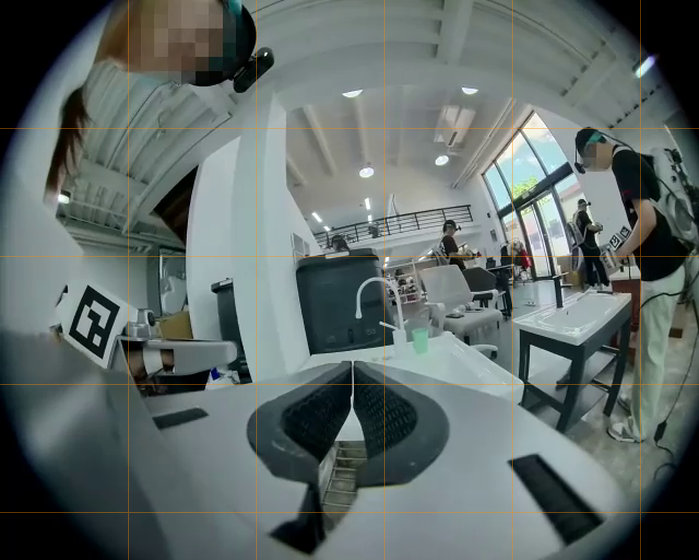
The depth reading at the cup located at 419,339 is 0.64 m.
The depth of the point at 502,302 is 1.94 m.
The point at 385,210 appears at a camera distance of 6.00 m.
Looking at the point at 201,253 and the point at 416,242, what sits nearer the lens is the point at 201,253.
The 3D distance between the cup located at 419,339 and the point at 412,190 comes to 6.46 m.
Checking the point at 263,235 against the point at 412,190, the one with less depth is the point at 263,235.
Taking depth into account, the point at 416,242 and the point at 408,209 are 1.32 m apart.
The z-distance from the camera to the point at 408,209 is 5.70 m.
